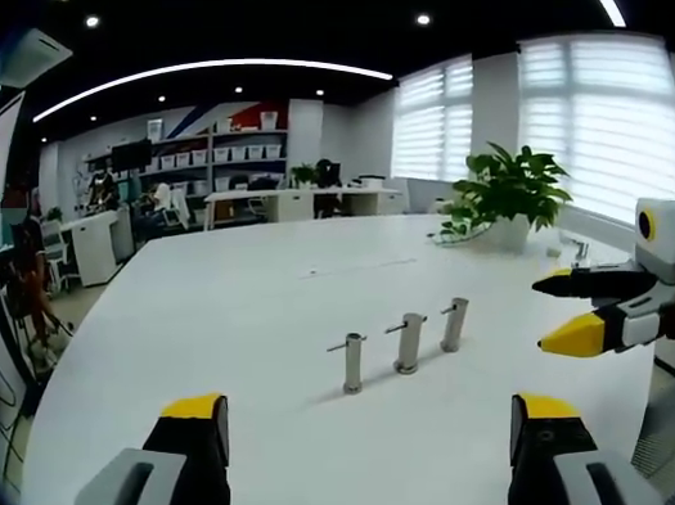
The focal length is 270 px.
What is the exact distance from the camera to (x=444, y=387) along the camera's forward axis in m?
0.236

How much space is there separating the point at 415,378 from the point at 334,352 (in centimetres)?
9.8

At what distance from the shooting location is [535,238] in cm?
101.9

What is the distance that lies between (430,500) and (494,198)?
831 mm

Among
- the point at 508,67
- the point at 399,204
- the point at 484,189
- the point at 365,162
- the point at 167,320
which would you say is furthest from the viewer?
the point at 365,162

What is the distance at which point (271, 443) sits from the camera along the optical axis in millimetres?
176

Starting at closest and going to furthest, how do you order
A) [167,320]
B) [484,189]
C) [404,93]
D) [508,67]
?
[167,320]
[484,189]
[508,67]
[404,93]

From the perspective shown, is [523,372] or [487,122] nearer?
[523,372]

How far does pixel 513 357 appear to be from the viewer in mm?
268

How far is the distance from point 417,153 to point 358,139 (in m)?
2.078

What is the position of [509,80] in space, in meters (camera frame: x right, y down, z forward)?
(1.788, -1.963, 2.087)

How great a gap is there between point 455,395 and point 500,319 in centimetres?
19.8

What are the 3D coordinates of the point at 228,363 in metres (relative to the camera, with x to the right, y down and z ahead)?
(-0.128, 0.122, 0.275)

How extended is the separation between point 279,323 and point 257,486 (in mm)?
239

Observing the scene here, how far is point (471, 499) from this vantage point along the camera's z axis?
0.113 meters

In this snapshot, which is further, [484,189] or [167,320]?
[484,189]

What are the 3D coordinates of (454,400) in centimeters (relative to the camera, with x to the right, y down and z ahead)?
(11.1, 14.2, 21.7)

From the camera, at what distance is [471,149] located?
2.833 m

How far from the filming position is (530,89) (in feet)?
6.243

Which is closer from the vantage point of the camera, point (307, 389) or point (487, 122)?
point (307, 389)

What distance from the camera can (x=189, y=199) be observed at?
4673mm

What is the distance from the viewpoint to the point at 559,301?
41.1cm
